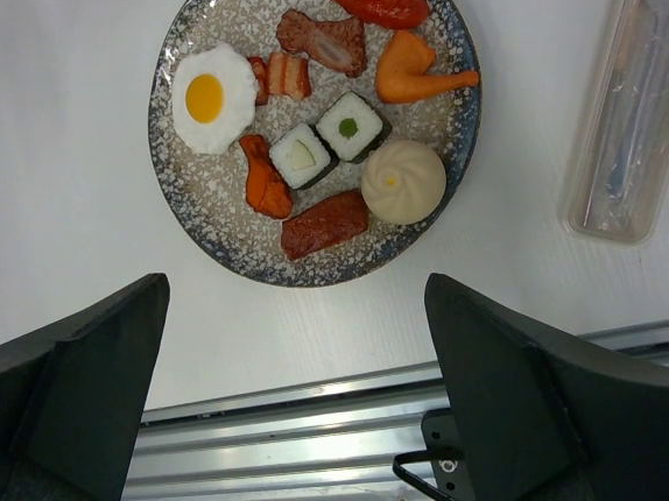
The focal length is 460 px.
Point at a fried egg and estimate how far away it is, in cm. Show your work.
Location: (215, 86)
Edge pixels: (214, 48), (214, 153)
Size in the image = 153 − 48 = 105 px
Real size ≈ 8.4 cm
Depth = focal length × real size ÷ size in the image = 460 × 8.4 ÷ 105 = 36.8 cm
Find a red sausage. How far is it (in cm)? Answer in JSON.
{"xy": [380, 2], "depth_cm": 31.3}
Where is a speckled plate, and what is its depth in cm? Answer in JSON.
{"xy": [238, 6], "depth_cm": 37.8}
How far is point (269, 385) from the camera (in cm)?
40.1
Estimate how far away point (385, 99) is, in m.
0.327
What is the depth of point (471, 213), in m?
0.333
